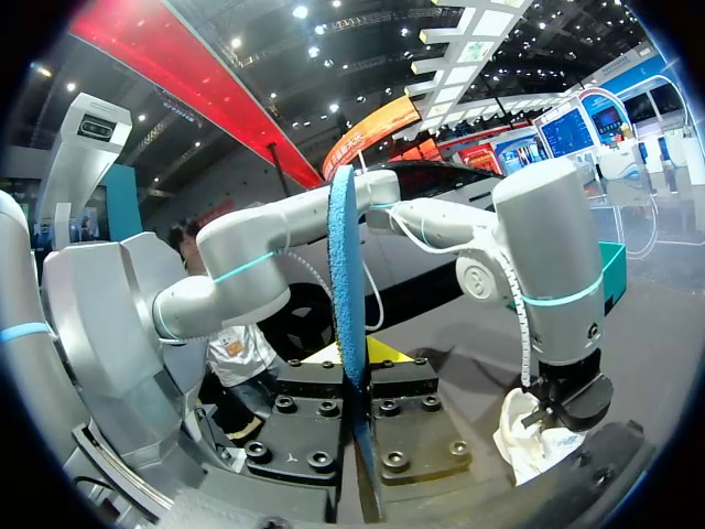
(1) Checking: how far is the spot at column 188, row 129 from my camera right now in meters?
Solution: 4.15 m
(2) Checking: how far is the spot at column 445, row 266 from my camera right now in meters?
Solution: 2.71 m
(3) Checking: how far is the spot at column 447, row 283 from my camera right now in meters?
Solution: 2.70 m
